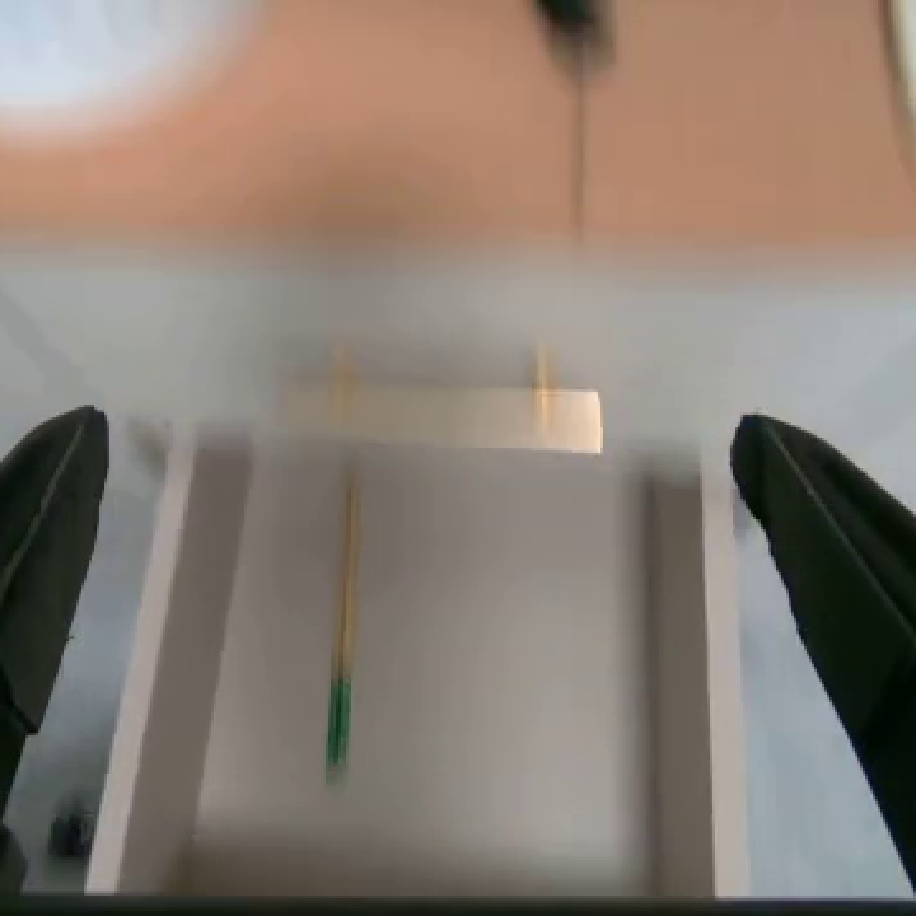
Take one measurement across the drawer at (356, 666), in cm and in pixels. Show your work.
Real size ≈ 34.4 cm
Opposite edges: (132, 662), (738, 675)
Size in the image = √((738 - 132)² + (675 - 662)²) = 606 px
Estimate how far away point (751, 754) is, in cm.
86.9
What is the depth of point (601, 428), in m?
0.378
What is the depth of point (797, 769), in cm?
86.3
